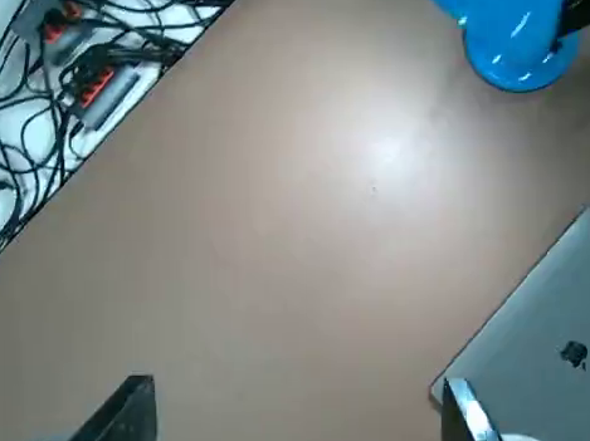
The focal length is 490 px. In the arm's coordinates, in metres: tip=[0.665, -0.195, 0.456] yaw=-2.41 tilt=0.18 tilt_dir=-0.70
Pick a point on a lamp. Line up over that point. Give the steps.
Lamp: at (515, 6)
Going straight down, the gripper lands at: (337, 287)
Gap right in the picture ≈ 0.119 m
Gap up in the picture ≈ 0.194 m
Picture right, in the arm's axes = (cos(yaw), sin(yaw)) = (cos(-2.41), sin(-2.41)) = (-0.744, -0.668)
Picture up, in the arm's axes = (-sin(yaw), cos(yaw)) = (0.668, -0.744)
Move = gap right * picture right + gap up * picture up = 0.119 * (-0.744, -0.668) + 0.194 * (0.668, -0.744) = (0.041, -0.224) m
Goal = tip + move = (0.665, -0.195) + (0.041, -0.224) = (0.706, -0.419) m
Distance to move = sqrt(0.041^2 + (-0.224)^2) = 0.228 m
Lined up before moving (within 0.02 m)? 0.228 >= 0.02, so no
